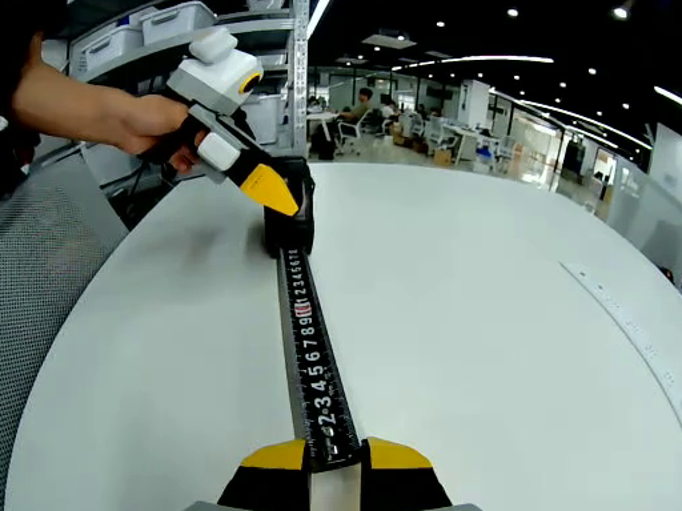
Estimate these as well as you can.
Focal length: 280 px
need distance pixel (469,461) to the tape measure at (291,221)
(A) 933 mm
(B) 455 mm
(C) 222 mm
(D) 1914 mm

(C)

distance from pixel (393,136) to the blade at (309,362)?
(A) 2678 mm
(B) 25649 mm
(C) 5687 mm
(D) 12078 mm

(C)

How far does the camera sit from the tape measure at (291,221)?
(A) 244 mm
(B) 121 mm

(A)

